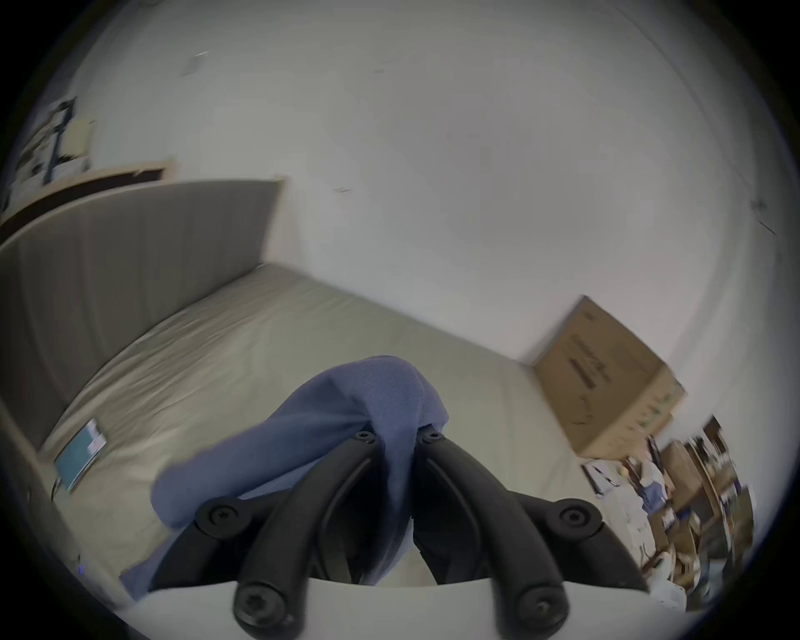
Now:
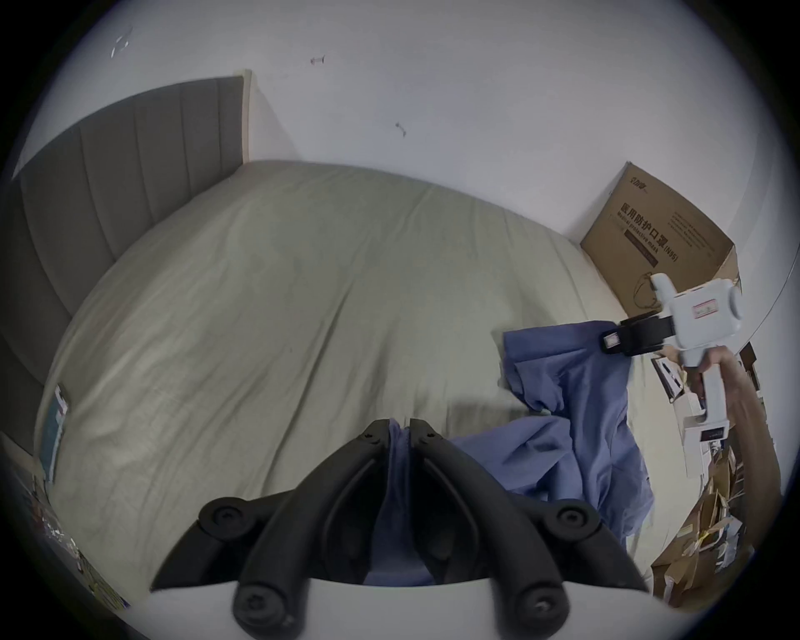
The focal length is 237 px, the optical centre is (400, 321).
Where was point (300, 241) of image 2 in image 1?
[309, 372]
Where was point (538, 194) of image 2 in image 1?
[498, 328]
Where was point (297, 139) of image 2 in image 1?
[311, 255]
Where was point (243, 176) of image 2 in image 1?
[262, 278]
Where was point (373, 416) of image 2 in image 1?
hidden
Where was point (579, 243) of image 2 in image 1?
[532, 366]
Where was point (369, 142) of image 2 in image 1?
[368, 274]
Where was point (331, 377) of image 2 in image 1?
hidden
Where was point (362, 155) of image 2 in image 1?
[360, 283]
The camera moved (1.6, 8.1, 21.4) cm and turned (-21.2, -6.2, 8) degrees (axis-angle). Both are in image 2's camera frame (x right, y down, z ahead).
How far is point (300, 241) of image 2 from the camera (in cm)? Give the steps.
In image 1: (309, 372)
Lens distortion: too large to triangulate
Estimated depth: about 37.6 cm
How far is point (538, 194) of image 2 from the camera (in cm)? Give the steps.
In image 1: (498, 328)
Lens distortion: too large to triangulate
Estimated depth: about 75.7 cm
